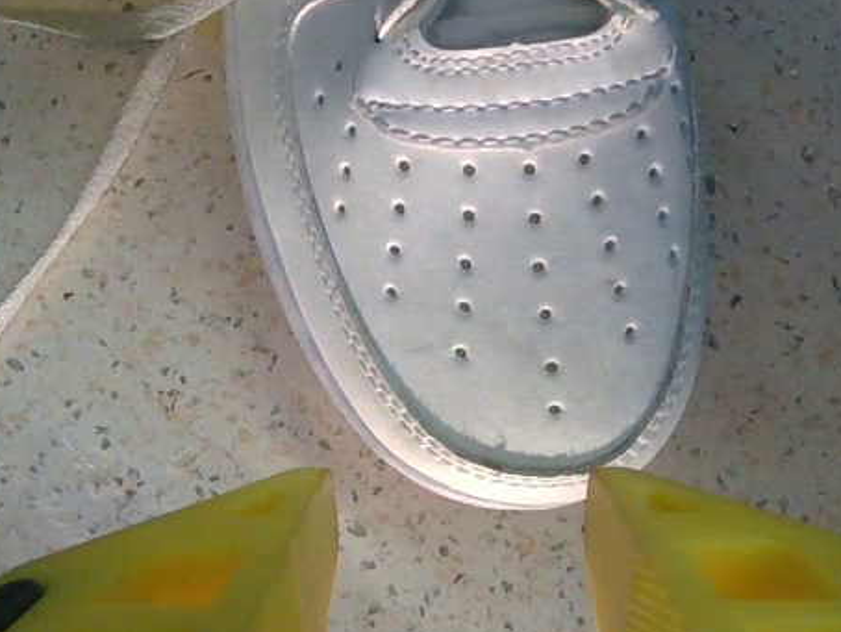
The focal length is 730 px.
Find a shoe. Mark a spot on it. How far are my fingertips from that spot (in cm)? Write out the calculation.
Where the fingertips would meet: at (461, 505), depth ≈ 9.3 cm
Shoe: at (458, 65), depth ≈ 11.3 cm
Ahead = object depth - fingertip depth = 11.3 - 9.3 = 2.0 cm
Right of the fingertips ≈ 0.0 cm
Down from the fingertips ≈ -6.1 cm
Straight-line distance = √(ahead² + right² + down²) = √(2.0² + 0.0² + (-6.1)²) = 6.4 cm
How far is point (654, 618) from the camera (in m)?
0.066
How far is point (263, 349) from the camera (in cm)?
17.4
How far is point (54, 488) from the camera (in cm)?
16.8
